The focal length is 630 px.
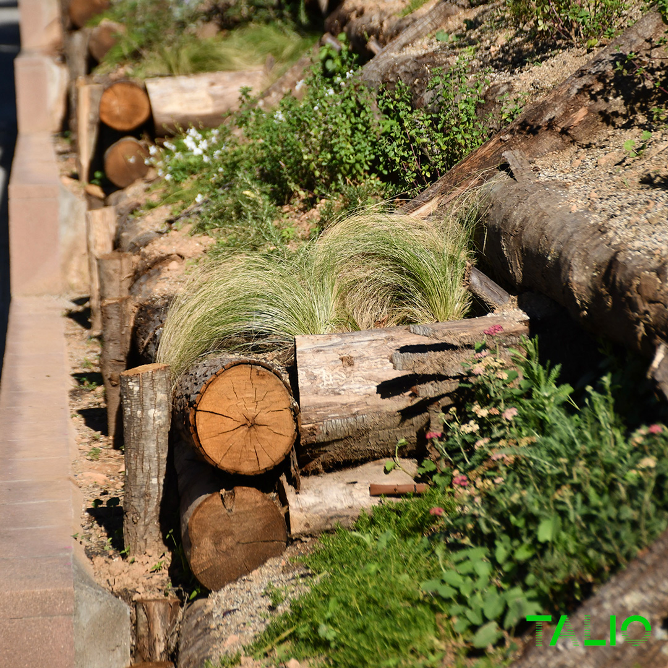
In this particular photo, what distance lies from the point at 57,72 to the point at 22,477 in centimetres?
816

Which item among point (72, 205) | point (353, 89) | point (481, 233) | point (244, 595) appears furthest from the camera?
point (72, 205)

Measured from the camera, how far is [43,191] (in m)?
6.90

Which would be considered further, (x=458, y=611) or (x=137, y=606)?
(x=137, y=606)

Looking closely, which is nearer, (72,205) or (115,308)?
(115,308)

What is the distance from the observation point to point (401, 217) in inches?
155

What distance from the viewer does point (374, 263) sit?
377 cm

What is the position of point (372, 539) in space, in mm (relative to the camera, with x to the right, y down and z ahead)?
(161, 870, 2684)

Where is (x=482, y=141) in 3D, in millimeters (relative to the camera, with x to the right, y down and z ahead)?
(1071, -1383, 4555)

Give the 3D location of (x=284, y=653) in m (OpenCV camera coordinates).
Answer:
(-0.18, 1.16, 2.30)

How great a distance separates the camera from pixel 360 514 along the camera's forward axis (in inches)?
114

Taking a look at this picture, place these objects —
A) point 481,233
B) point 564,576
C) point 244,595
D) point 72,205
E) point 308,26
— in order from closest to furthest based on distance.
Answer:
point 564,576
point 244,595
point 481,233
point 72,205
point 308,26

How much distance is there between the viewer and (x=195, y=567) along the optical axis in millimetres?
2828

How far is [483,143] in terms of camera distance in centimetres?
435

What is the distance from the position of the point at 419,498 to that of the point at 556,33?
410 cm

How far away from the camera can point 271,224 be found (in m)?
4.57

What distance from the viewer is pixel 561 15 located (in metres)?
4.95

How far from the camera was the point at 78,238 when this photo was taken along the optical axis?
7207mm

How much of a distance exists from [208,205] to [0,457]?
3.03m

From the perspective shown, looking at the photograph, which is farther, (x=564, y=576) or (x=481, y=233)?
(x=481, y=233)

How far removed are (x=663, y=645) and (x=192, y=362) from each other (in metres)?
2.52

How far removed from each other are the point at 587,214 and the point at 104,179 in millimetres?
6543

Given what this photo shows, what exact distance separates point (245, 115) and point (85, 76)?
14.0 feet
